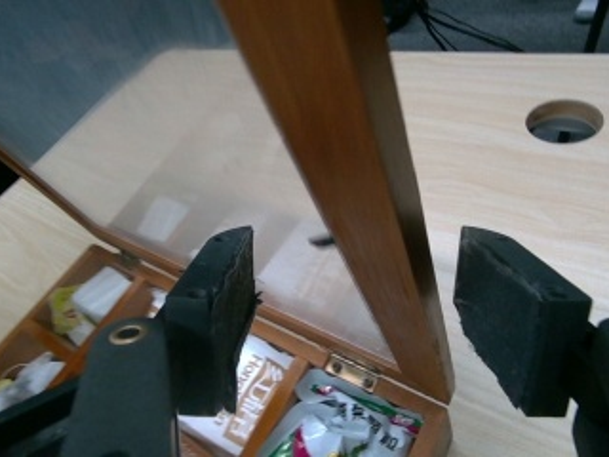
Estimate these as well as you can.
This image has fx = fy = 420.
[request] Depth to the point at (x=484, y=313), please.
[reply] About 86 mm.
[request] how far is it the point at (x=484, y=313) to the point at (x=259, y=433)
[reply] About 130 mm.
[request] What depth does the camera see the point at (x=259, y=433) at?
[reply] About 179 mm.
